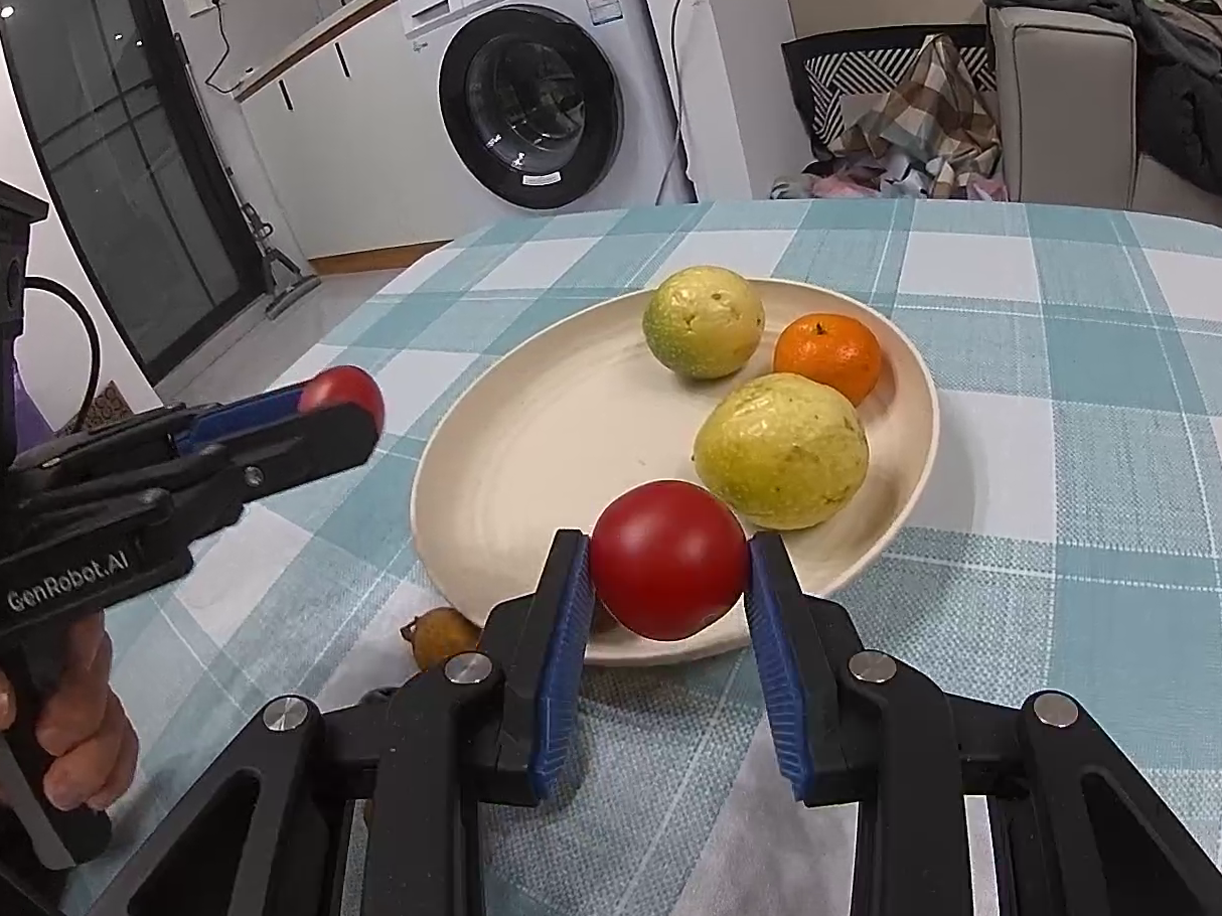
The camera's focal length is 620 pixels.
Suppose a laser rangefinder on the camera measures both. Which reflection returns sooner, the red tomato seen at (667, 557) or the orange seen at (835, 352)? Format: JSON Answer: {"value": "the red tomato"}
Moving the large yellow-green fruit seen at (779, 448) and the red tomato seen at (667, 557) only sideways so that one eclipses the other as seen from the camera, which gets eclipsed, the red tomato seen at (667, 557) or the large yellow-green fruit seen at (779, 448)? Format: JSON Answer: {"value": "the large yellow-green fruit"}
